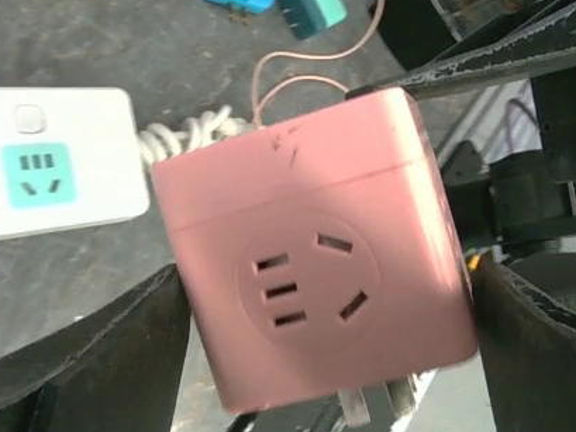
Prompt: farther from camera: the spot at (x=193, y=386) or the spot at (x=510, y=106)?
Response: the spot at (x=510, y=106)

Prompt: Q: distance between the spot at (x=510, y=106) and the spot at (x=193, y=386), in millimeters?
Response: 502 mm

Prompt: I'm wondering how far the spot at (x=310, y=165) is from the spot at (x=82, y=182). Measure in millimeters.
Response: 256 mm

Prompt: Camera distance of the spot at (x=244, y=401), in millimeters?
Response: 136 mm

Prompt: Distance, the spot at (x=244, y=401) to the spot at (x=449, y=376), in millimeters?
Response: 470 mm

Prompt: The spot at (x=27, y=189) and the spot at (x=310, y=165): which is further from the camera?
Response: the spot at (x=27, y=189)

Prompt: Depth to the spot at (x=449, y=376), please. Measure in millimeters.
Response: 564 mm

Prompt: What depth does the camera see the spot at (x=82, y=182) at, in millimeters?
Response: 352 mm

